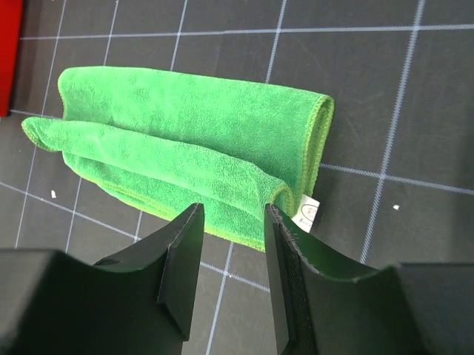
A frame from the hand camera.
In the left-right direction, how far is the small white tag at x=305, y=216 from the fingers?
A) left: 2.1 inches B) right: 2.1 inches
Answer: B) right: 2.1 inches
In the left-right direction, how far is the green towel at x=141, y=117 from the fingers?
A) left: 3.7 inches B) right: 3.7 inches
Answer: A) left: 3.7 inches
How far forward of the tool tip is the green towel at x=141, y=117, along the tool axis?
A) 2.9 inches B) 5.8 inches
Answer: B) 5.8 inches
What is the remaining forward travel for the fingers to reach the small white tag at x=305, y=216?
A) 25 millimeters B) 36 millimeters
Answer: B) 36 millimeters
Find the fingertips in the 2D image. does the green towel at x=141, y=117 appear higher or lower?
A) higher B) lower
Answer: A) higher
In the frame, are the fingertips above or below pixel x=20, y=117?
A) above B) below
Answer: B) below
